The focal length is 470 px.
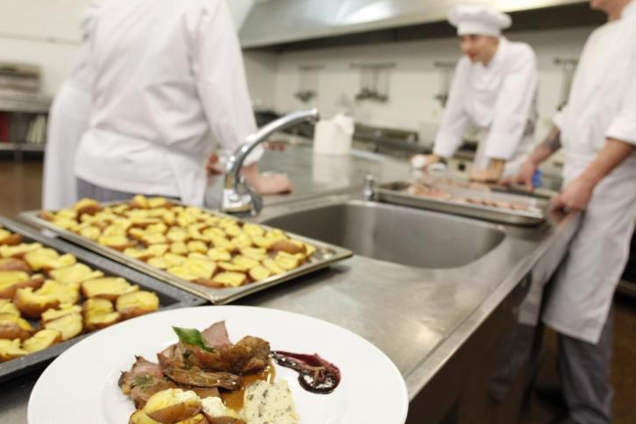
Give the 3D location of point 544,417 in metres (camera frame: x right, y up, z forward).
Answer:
(1.01, -0.91, 2.05)

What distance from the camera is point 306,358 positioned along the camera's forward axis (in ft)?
1.80

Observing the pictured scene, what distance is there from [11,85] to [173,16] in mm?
6077

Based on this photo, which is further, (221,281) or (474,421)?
(474,421)

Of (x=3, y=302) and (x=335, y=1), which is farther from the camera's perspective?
(x=335, y=1)

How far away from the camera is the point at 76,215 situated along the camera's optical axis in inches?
42.6

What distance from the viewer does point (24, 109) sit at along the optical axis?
6025 millimetres

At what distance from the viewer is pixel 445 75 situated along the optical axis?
15.7ft

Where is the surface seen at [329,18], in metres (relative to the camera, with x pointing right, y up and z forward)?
(0.14, 2.18, 5.17)

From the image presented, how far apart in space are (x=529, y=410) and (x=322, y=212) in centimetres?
141

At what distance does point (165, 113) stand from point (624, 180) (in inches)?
66.7

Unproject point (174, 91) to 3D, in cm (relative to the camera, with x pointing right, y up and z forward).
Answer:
(-45, 38, 148)

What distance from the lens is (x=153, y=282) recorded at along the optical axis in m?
0.73

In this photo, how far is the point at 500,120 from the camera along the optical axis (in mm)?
2550

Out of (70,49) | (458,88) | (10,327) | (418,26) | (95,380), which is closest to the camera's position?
(95,380)

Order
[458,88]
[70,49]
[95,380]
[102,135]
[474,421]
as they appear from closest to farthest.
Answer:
[95,380] → [474,421] → [102,135] → [458,88] → [70,49]

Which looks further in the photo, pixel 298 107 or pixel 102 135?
pixel 298 107

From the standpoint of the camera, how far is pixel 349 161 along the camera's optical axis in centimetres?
279

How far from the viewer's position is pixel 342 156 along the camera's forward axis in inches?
121

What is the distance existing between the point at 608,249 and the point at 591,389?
1.89ft

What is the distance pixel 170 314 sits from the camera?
61 cm

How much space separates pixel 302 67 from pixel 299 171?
17.1 ft

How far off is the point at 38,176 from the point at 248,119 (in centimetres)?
498
